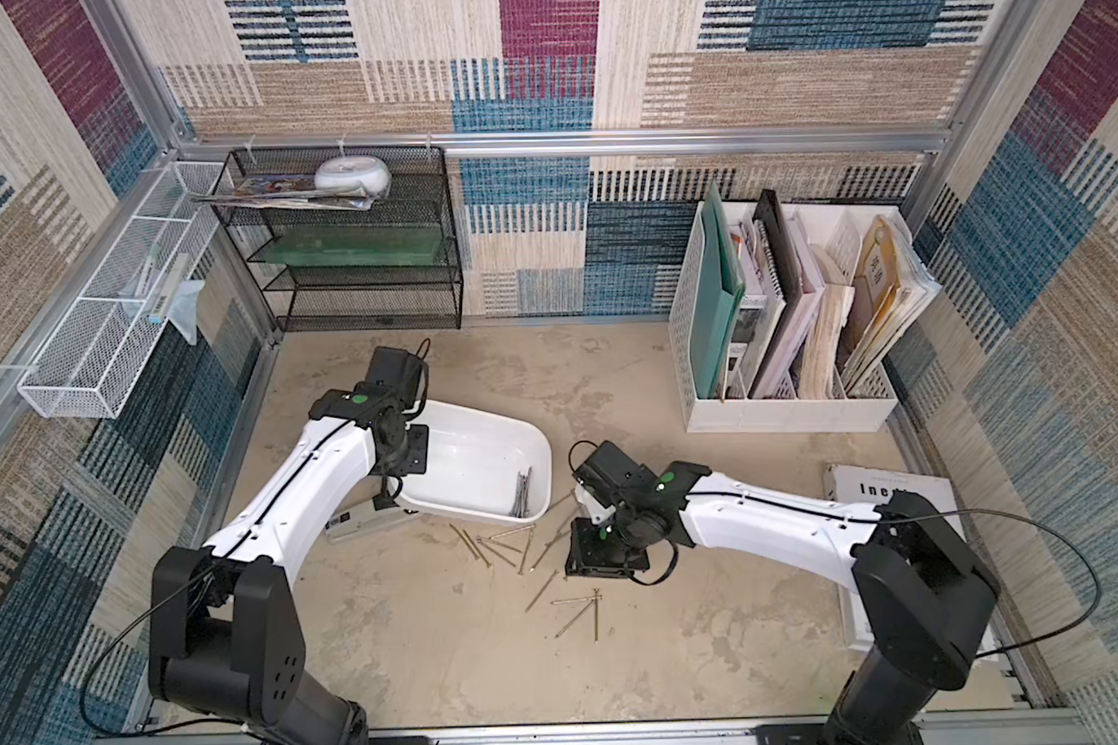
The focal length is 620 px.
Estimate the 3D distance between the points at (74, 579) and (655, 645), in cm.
73.7
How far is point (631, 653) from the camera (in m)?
0.835
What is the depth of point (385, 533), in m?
0.947
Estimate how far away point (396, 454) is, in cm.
72.1
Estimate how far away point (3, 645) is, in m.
0.651
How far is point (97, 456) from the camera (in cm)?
79.1
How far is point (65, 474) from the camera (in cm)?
73.7
